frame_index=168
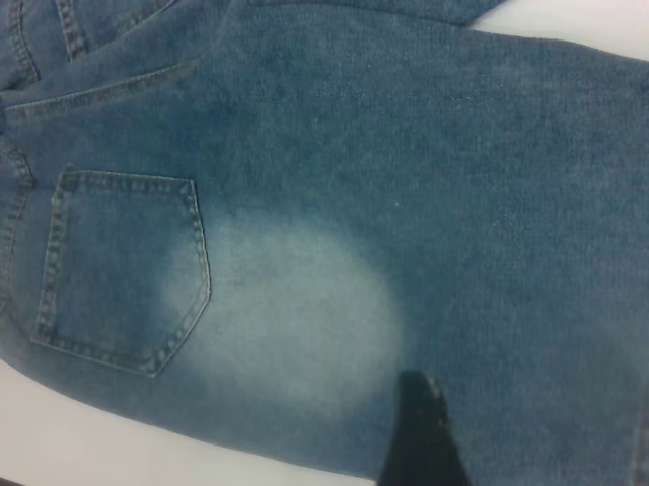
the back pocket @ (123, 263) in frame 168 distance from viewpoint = 400 millimeters
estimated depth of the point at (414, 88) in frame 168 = 321 millimeters
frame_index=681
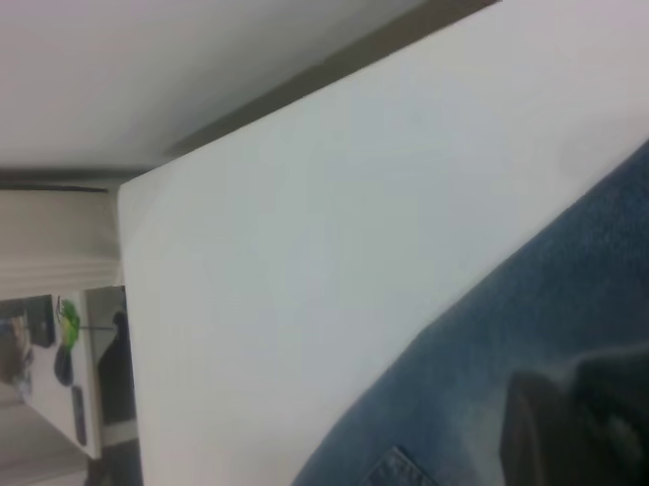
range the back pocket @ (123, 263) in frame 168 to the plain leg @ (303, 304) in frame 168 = 134 millimeters
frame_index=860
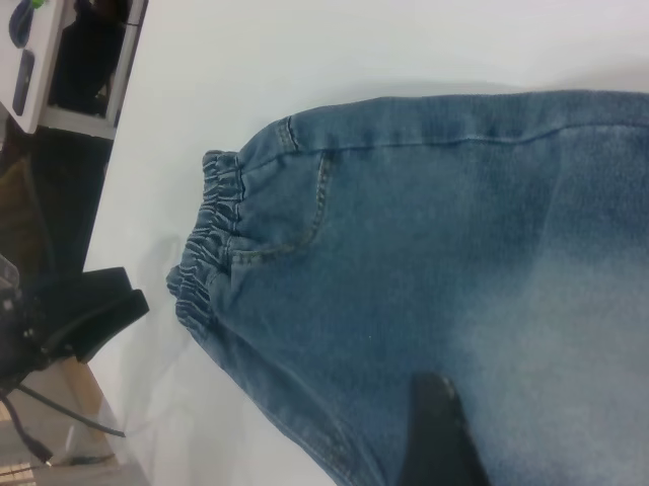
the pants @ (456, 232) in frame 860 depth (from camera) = 324 millimeters
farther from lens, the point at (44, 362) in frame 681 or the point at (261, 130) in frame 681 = The point at (44, 362) in frame 681
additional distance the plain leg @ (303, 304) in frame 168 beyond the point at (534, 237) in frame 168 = 47 millimeters
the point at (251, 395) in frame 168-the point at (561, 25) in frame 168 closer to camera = The point at (561, 25) in frame 168
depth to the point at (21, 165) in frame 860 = 1987 millimeters
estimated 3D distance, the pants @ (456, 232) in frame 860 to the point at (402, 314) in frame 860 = 56 millimeters
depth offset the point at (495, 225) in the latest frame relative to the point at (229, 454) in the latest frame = -202 millimeters
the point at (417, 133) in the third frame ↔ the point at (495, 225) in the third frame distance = 74 millimeters
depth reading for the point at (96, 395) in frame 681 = 1532 millimeters
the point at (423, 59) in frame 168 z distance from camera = 321 millimeters
